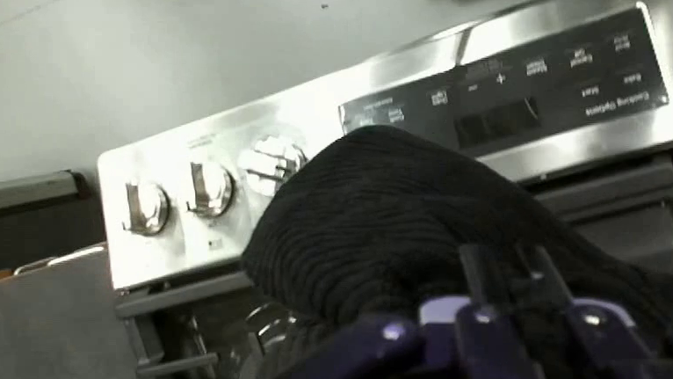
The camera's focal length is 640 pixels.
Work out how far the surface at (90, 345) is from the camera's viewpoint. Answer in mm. Approx. 739 millimeters
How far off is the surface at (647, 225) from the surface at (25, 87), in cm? Approx. 175.3 centimeters
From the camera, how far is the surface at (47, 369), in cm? Approx. 76.6 centimeters
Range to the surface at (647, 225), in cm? Approx. 44.0 centimeters
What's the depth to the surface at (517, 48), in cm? Approx. 50.1 centimeters
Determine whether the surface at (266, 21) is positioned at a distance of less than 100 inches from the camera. Yes
